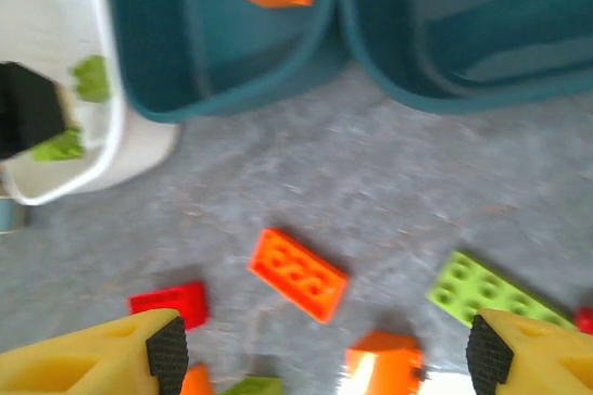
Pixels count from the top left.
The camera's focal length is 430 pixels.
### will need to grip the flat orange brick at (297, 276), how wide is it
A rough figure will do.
Around 36 mm, I'd say.

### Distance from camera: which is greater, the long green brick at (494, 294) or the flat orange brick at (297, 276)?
I think the flat orange brick.

